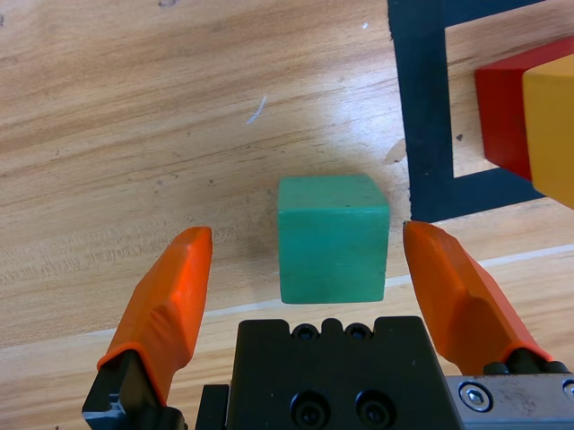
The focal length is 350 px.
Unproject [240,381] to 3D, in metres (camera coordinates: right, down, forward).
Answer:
(-0.009, 0.032, 0.068)

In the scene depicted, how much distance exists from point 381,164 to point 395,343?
0.326 ft

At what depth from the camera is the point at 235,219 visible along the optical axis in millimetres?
170

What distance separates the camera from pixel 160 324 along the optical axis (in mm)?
94

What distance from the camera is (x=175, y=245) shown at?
117 mm

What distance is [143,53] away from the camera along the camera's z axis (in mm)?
141

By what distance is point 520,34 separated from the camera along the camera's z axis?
13.6 centimetres

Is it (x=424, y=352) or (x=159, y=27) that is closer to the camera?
(x=424, y=352)

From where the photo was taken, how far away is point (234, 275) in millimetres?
182

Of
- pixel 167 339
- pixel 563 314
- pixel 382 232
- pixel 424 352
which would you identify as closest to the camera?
pixel 424 352

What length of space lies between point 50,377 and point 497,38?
294mm

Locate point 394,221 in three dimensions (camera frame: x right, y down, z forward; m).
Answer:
(0.052, 0.002, 0.169)

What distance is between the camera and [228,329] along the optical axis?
0.644ft

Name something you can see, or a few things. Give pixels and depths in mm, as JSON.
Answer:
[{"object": "small teal-green plain cube", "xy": [334, 237], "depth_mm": 127}]

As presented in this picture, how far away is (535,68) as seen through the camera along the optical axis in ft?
0.351

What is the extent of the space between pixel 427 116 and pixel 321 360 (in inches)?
4.66

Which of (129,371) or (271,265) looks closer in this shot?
(129,371)

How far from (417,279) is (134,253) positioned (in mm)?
135
